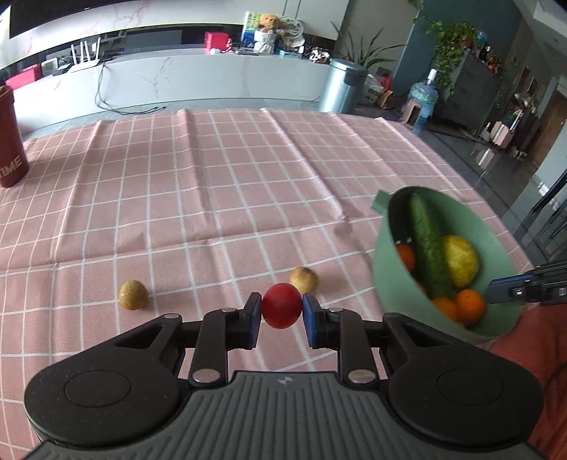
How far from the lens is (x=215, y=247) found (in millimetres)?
264

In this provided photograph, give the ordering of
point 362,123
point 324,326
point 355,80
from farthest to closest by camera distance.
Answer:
point 355,80 → point 362,123 → point 324,326

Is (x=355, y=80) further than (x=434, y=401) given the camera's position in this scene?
Yes

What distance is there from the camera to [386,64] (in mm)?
1965

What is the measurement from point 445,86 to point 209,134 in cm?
273.5

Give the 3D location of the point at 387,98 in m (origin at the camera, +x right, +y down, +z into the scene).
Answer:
(0.919, -1.235, 2.011)

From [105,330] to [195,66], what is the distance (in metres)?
1.572

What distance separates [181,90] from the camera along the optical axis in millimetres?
1333

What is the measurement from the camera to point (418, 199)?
0.266 metres

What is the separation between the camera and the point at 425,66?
203.1cm

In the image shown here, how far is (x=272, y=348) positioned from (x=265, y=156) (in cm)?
28.7

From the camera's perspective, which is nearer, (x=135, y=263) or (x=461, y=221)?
(x=135, y=263)

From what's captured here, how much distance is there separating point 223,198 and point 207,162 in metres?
0.082

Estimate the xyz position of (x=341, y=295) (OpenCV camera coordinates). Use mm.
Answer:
(57, 59, 258)

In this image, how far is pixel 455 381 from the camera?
4.8 cm

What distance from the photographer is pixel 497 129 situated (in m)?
2.727

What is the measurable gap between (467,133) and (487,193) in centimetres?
171.0

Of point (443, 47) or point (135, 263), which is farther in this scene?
point (443, 47)

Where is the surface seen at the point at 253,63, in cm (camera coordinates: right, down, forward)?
(-19.8, -108.1, 139.1)

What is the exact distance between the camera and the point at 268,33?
134.7cm

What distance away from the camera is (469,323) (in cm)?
23.1

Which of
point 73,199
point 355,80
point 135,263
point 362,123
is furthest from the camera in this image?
point 355,80

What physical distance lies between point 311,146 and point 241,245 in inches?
10.16
